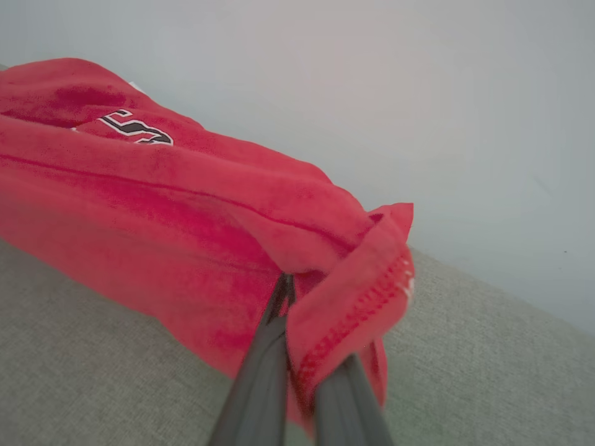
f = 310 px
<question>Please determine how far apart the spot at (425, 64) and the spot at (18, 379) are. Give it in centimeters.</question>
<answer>36cm.</answer>
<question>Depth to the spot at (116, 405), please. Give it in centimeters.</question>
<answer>15cm.</answer>
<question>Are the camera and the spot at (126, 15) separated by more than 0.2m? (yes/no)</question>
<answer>Yes.</answer>
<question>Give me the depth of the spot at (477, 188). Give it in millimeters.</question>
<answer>334mm.</answer>
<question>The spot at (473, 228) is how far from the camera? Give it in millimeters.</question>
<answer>372mm.</answer>
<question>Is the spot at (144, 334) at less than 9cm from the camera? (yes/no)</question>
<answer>No.</answer>
